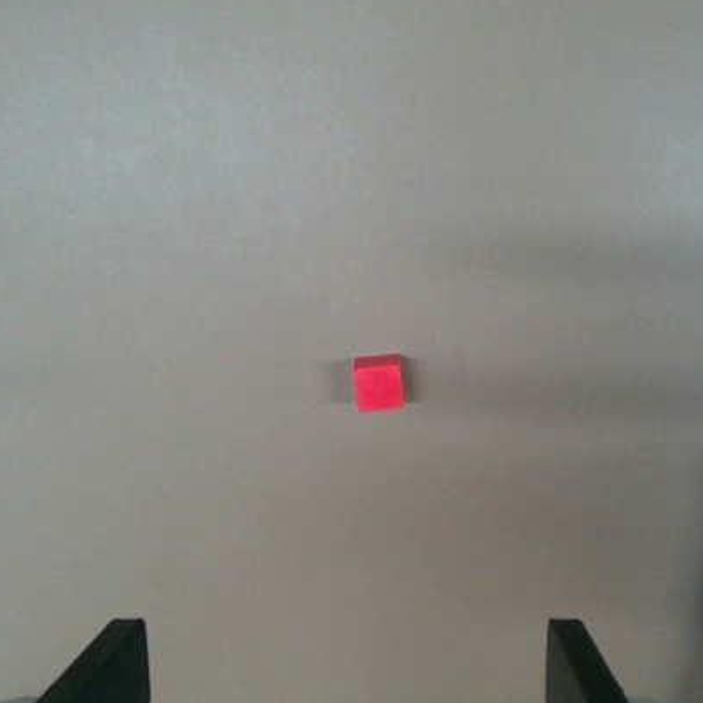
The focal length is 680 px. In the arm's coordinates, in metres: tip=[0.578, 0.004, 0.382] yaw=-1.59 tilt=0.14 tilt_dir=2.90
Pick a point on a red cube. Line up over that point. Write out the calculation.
Red cube: at (380, 390)
Spot straight below the gripper: (392, 386)
Offset right in the image ≈ -0.009 m
Offset up in the image ≈ -0.003 m
Image right, in the arm's axes = (cos(yaw), sin(yaw)) = (cos(-1.59), sin(-1.59)) = (-0.019, -1.000)
Image up, in the arm's axes = (-sin(yaw), cos(yaw)) = (1.000, -0.019)
Move = offset right × image right + offset up × image up = -0.009 × (-0.019, -1.000) + (-0.003) × (1.000, -0.019) = (-0.003, 0.009) m
Target = tip + move = (0.578, 0.004) + (-0.003, 0.009) = (0.575, 0.013) m
Distance to move = √((-0.003)² + 0.009²) = 0.009 m
Already lined up (within 0.02 m)? 0.009 < 0.02, so yes
